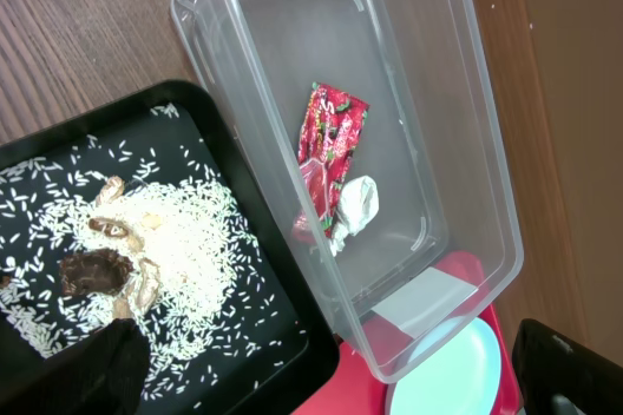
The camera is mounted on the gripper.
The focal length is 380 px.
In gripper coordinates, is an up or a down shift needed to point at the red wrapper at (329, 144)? Shift down.
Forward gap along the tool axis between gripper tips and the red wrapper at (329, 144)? Something like 0.248 metres.
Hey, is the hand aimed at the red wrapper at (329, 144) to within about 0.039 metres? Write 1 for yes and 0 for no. 1
